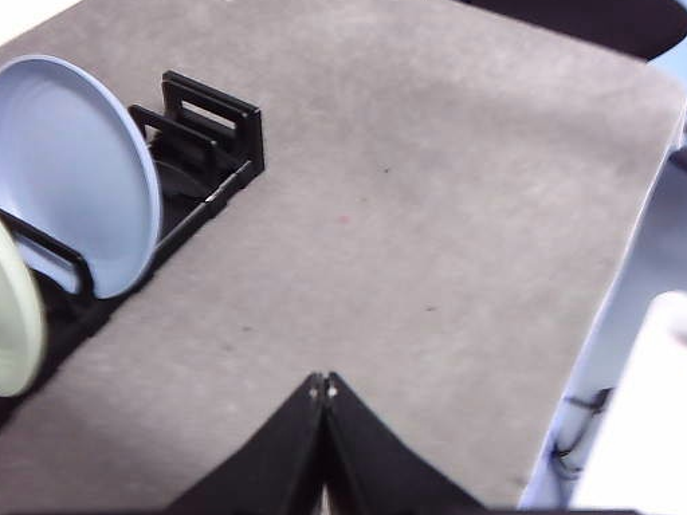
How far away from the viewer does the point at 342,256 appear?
583 mm

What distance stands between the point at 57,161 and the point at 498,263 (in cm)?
40.8

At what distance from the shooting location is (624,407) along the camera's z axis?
1.623 ft

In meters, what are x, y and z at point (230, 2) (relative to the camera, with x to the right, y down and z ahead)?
(-0.164, -0.370, 0.888)

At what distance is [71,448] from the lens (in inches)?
17.85

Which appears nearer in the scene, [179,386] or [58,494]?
[58,494]

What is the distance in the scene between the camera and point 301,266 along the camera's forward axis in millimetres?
574

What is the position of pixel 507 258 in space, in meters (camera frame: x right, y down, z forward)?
(0.158, 0.001, 0.592)

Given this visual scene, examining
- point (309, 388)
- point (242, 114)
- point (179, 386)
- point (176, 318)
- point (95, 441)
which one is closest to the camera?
point (309, 388)

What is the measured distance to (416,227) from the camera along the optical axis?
61.3cm

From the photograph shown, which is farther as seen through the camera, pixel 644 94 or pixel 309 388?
pixel 644 94

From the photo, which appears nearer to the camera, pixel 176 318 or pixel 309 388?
pixel 309 388

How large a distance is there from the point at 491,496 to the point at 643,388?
0.165 m

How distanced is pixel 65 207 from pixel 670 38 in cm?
148.3

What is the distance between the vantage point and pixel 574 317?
55.1cm

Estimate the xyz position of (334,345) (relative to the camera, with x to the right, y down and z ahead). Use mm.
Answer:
(-7, 75, 519)

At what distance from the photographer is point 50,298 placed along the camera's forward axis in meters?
0.518

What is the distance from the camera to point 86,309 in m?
0.508

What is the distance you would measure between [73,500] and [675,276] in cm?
140.2

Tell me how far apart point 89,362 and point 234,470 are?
0.461 meters

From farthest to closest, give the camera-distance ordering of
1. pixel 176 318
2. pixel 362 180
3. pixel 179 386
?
pixel 362 180
pixel 176 318
pixel 179 386

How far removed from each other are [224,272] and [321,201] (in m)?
0.131

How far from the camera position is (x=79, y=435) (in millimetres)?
460
